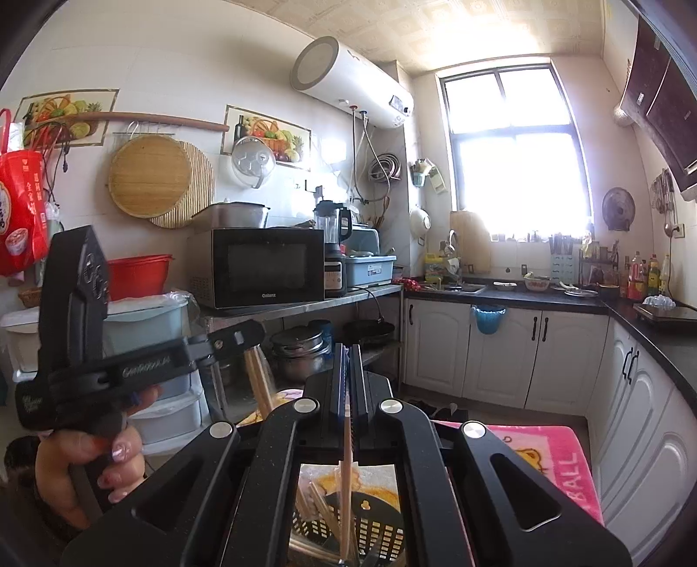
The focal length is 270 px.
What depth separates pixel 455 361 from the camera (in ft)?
4.736

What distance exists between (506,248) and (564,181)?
742 millimetres

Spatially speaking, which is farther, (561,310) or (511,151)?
(511,151)

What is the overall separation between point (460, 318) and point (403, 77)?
80.24 inches

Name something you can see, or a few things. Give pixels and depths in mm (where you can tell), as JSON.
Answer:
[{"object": "single wooden chopstick", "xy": [346, 475]}, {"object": "microwave", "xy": [262, 268], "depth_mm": 850}]

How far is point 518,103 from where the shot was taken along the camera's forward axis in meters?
1.469

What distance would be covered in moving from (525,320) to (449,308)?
448 mm

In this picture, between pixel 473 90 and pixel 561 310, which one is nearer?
pixel 561 310

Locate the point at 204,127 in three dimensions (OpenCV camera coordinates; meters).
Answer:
(-0.660, -0.743, 0.958)

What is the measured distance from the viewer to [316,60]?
44.43 inches

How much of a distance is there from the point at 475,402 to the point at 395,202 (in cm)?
146.3

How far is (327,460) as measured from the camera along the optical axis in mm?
67

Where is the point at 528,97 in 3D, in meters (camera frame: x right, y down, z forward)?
(1.509, -1.568, 1.395)

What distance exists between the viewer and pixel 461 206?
193.9 cm

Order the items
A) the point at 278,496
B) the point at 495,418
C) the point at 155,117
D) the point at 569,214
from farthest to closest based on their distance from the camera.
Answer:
1. the point at 569,214
2. the point at 495,418
3. the point at 155,117
4. the point at 278,496

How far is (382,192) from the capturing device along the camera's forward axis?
1844 millimetres

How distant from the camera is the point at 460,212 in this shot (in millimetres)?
1840

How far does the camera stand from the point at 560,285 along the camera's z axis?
1.338 metres
